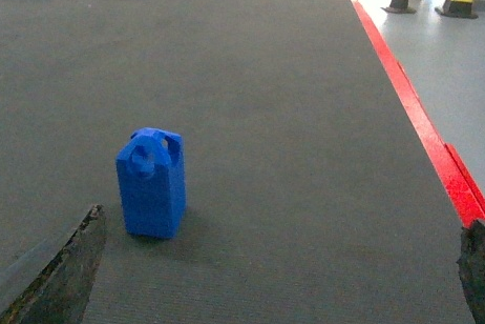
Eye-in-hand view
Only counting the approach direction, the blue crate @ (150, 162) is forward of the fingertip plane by 7.6 inches.
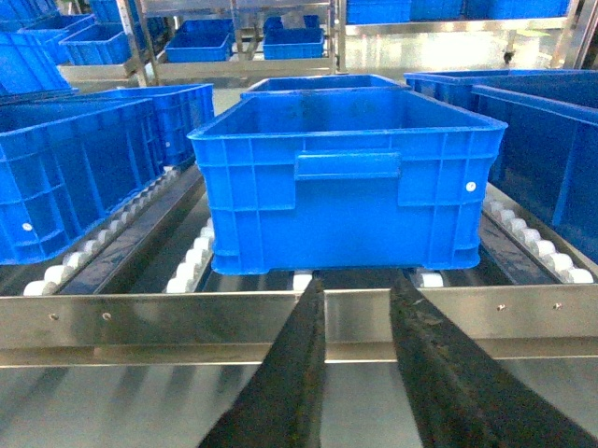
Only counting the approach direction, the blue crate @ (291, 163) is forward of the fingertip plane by 10.8 inches.
